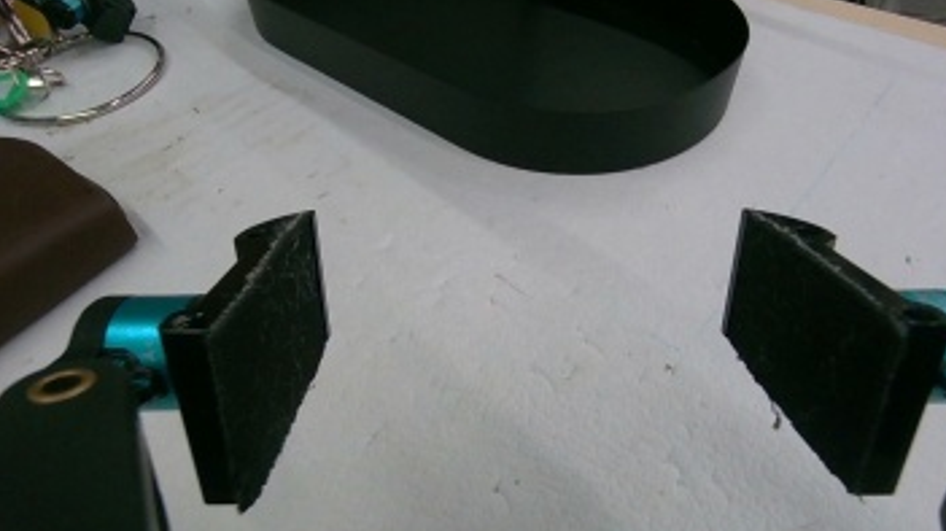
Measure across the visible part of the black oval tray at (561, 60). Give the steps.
True size ≈ 20.6 cm
Edges: (313, 64), (737, 64)
Size in the image = 737 − 313 = 424 px
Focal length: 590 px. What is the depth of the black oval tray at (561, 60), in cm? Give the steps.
Depth = focal length × true size ÷ size in the image = 590 × 20.6 ÷ 424 = 28.7 cm
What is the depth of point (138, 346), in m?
0.078
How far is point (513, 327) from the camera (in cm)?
18.8
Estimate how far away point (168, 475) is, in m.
0.160
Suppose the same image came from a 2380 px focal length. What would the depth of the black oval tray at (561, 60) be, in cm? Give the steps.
Depth = focal length × true size ÷ size in the image = 2380 × 20.6 ÷ 424 = 115.6 cm
